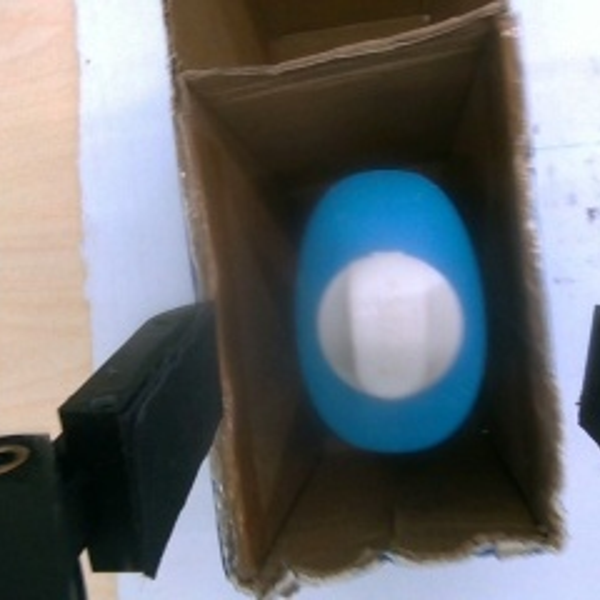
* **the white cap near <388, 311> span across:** 3.1 centimetres.
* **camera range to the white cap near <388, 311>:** 11.5 centimetres.
